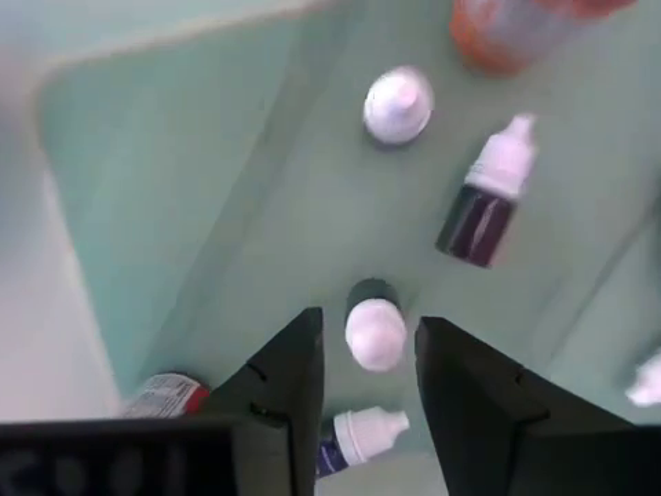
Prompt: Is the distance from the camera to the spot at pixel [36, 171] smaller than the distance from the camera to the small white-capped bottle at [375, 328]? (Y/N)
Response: N

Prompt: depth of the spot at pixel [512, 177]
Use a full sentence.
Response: By my estimate, the spot at pixel [512, 177] is 13.6 centimeters from the camera.

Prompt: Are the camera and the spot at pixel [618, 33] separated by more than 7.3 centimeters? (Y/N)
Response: Y

